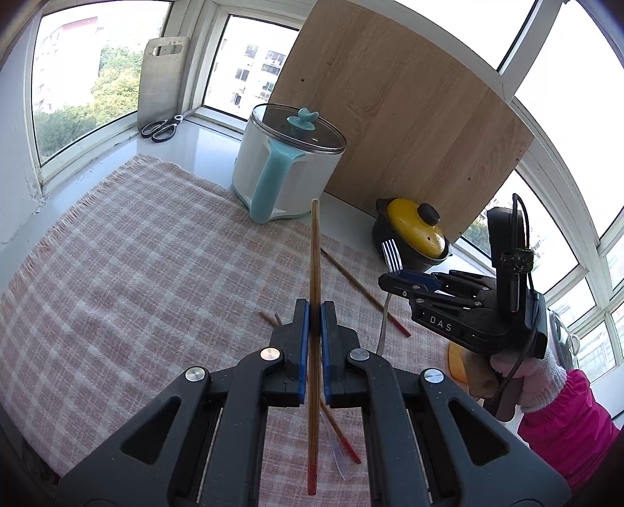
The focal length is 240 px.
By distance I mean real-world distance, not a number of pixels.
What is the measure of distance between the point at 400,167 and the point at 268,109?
0.294m

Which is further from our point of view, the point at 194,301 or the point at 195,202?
the point at 195,202

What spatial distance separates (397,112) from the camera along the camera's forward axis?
402 mm

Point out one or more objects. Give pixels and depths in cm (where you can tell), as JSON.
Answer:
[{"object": "slender wooden chopstick", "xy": [314, 273]}, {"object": "checked cloth", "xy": [137, 254], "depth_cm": 26.4}]

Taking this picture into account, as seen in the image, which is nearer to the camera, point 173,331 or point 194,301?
point 173,331

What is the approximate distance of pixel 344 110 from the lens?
0.423 metres

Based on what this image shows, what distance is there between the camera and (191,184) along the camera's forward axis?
0.384 meters

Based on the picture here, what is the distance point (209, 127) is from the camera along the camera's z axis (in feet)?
1.775

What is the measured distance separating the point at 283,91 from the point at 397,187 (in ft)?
1.051

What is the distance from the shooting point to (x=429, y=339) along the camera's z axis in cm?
37.5

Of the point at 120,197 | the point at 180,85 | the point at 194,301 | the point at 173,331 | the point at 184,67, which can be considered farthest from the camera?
the point at 180,85

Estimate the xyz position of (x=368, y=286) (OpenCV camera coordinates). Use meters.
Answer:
(0.095, 0.067, 0.400)

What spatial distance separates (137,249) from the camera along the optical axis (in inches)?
10.58

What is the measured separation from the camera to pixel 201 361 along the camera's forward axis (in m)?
0.225

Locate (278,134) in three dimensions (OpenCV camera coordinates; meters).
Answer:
(-0.047, -0.154, 0.304)

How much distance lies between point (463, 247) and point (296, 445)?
0.699 meters

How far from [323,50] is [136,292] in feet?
1.665

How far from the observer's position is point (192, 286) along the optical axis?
27.6 cm
